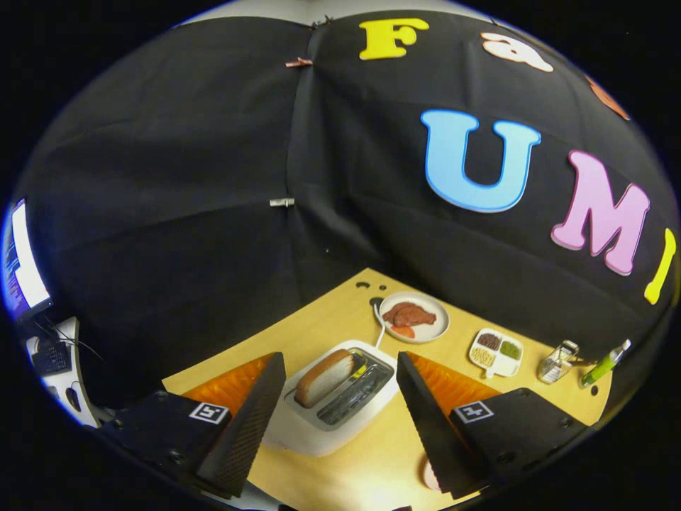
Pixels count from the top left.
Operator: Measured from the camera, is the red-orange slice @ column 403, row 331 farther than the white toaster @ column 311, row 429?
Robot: yes
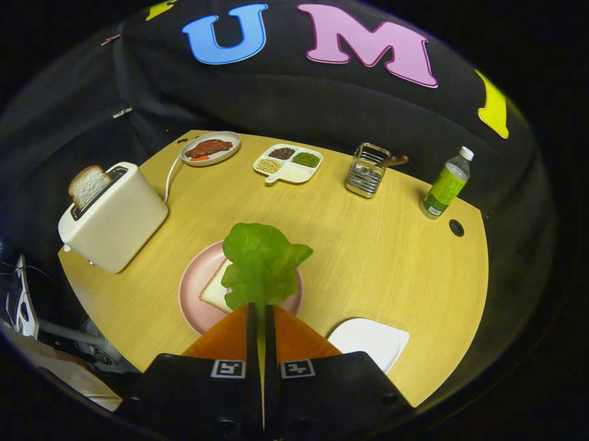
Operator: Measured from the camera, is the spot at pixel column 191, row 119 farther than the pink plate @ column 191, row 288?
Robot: yes
